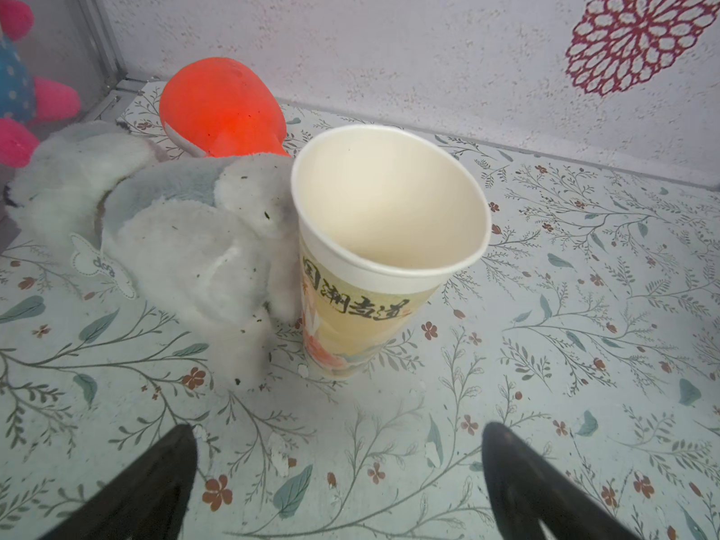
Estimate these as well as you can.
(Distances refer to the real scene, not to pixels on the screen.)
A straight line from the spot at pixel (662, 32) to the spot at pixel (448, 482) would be 583 millimeters long.
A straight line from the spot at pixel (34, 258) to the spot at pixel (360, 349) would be 300 millimeters long.
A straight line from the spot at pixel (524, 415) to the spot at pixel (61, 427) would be 346 millimeters long.
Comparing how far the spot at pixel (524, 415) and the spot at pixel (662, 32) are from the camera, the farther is the spot at pixel (662, 32).
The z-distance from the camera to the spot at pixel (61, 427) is 196 millimeters.
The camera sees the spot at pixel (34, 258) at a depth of 253 millimeters.
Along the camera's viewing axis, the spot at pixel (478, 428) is 248 millimeters out.
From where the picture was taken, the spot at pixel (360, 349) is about 178 millimeters away.
